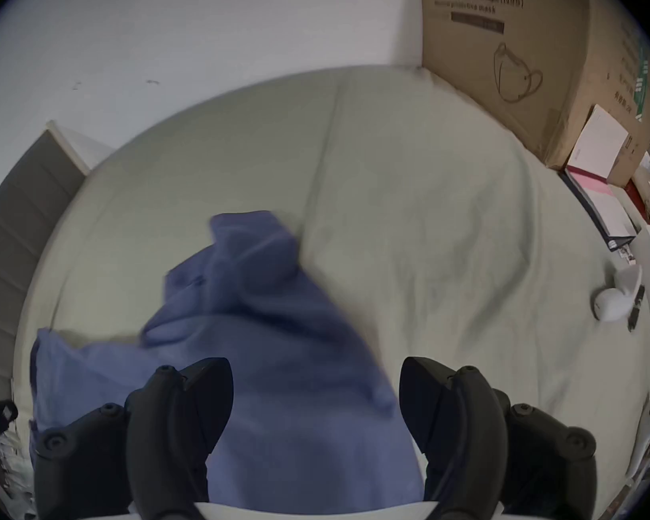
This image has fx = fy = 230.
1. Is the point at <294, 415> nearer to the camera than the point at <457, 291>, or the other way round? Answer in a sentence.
Weighing the point at <457, 291> against the point at <294, 415> for camera distance, the nearer is the point at <294, 415>.
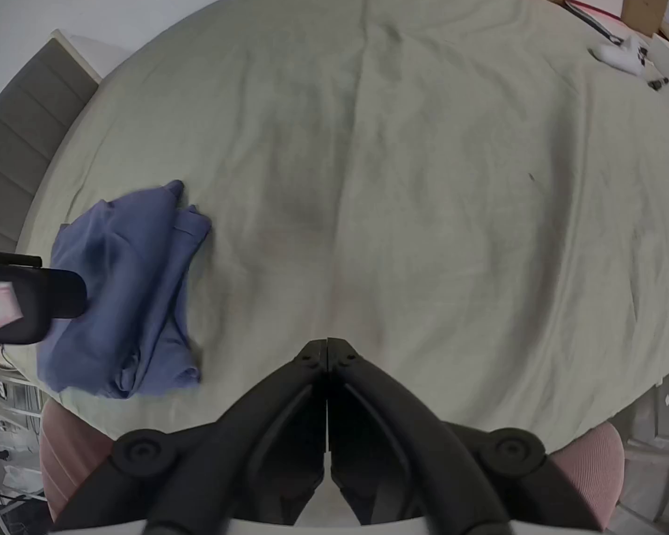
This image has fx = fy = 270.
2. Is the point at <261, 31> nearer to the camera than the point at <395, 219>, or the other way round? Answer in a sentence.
Weighing the point at <395, 219> against the point at <261, 31> for camera distance, the nearer is the point at <395, 219>.
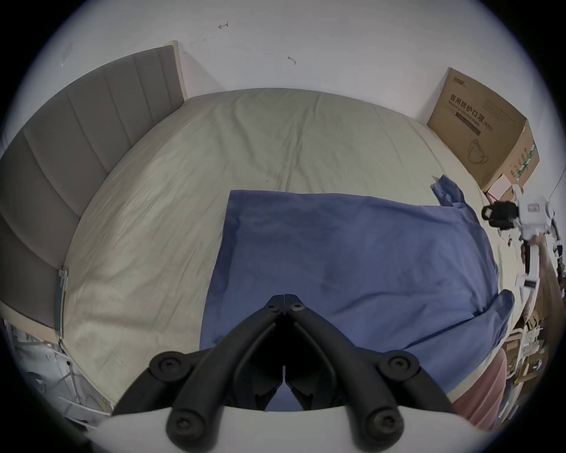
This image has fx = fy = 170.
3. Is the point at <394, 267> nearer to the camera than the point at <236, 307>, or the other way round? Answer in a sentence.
Weighing the point at <236, 307> against the point at <394, 267> for camera distance, the nearer is the point at <236, 307>.
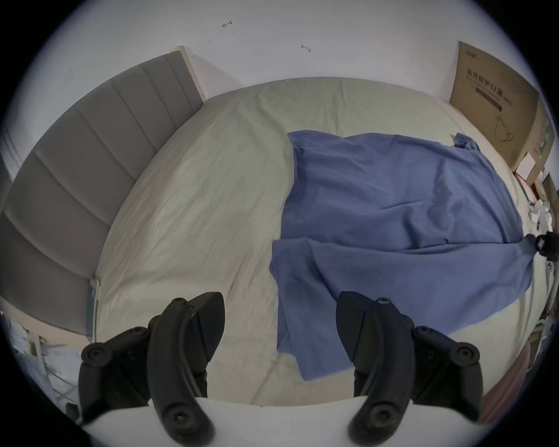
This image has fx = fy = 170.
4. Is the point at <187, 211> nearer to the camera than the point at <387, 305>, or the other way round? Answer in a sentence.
Weighing the point at <387, 305> against the point at <187, 211> for camera distance, the nearer is the point at <387, 305>.
